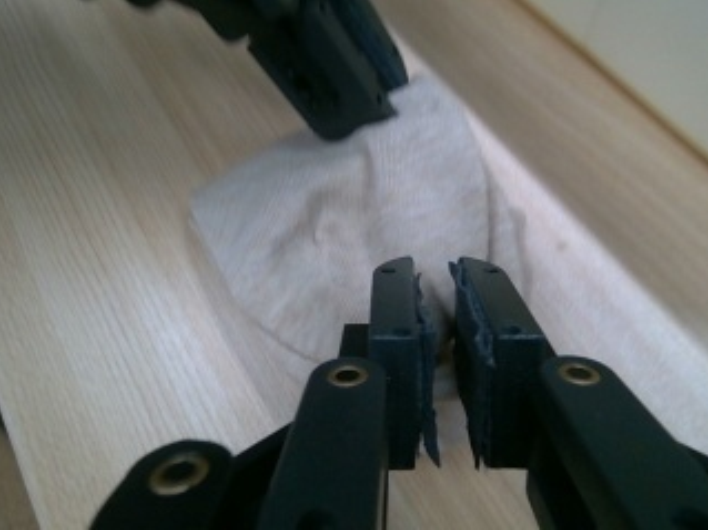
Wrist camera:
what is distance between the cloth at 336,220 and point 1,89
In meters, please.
~0.16 m
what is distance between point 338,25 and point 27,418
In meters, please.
~0.14 m
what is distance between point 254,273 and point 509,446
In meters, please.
~0.07 m
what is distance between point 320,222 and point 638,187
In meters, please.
~0.10 m
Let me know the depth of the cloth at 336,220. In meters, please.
~0.12 m
